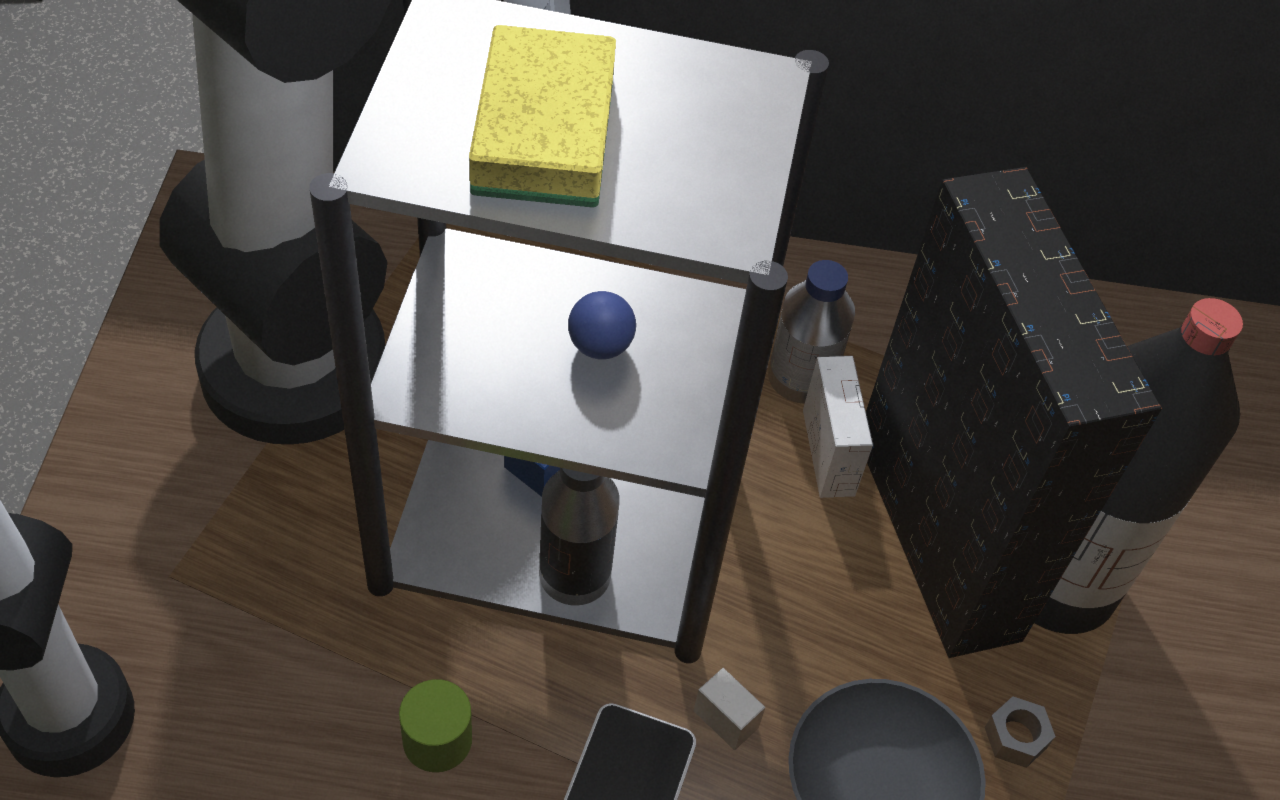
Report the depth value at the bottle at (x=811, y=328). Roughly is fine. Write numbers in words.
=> One hundred fifteen centimetres
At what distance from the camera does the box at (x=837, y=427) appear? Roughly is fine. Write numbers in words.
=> One hundred twelve centimetres
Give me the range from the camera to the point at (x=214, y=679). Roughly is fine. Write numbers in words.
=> One hundred five centimetres
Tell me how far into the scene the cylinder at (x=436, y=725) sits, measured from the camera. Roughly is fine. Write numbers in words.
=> Ninety-nine centimetres
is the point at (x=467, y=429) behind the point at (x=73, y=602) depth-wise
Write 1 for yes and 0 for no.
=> 0
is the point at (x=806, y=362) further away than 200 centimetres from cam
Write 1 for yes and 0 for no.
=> 0
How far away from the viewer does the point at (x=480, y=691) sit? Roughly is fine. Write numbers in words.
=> One hundred six centimetres
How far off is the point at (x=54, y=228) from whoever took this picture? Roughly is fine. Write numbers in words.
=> Two hundred eighteen centimetres
